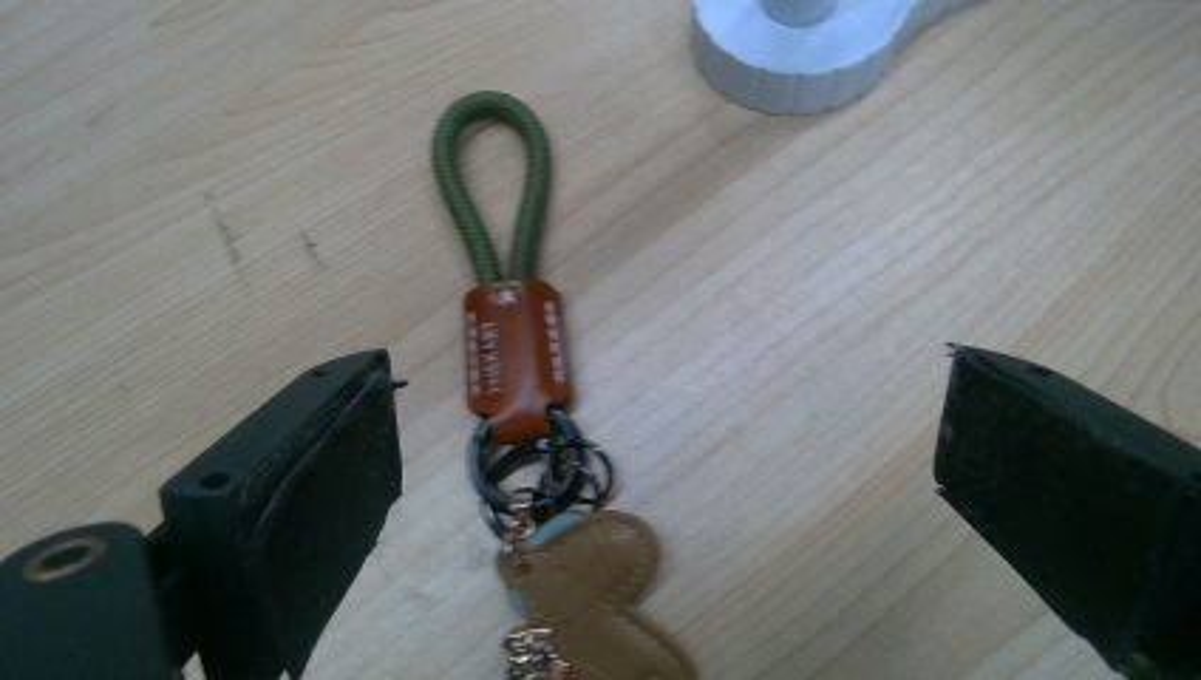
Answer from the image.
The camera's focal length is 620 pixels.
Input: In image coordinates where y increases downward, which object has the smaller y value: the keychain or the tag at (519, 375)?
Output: the tag
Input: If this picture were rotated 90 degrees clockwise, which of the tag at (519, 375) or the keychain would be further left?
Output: the keychain
